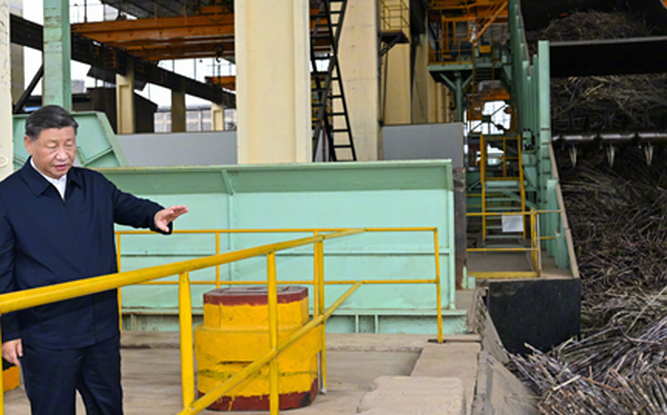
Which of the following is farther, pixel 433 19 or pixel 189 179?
pixel 433 19

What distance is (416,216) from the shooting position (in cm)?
797

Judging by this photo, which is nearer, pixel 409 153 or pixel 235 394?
pixel 235 394

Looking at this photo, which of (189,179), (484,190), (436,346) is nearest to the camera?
(436,346)

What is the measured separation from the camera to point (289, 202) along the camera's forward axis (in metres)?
8.28

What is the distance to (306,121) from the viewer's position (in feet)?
31.9

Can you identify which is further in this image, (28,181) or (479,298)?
(479,298)

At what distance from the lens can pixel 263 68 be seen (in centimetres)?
980

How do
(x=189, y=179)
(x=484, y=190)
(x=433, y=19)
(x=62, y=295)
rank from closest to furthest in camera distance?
(x=62, y=295) → (x=189, y=179) → (x=484, y=190) → (x=433, y=19)

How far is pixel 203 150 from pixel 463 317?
11609 millimetres

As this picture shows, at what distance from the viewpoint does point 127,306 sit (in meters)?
8.39

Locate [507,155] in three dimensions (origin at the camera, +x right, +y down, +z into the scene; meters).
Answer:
(2.55, -0.78, 12.54)

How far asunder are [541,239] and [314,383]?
5.16 m

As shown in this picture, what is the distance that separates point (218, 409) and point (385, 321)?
2.72m

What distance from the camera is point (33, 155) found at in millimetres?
3317

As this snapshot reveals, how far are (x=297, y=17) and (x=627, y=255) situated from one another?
4.58 meters

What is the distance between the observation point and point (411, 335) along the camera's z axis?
25.7 ft

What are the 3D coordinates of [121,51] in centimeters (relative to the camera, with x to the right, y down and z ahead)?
(-743, -545, 2928)

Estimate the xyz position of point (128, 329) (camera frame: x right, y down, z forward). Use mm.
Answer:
(-2041, 1214, 8392)

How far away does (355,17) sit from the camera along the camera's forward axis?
1623cm

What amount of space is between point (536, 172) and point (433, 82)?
74.1 feet

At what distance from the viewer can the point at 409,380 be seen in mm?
4603

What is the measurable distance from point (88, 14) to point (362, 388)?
109 feet
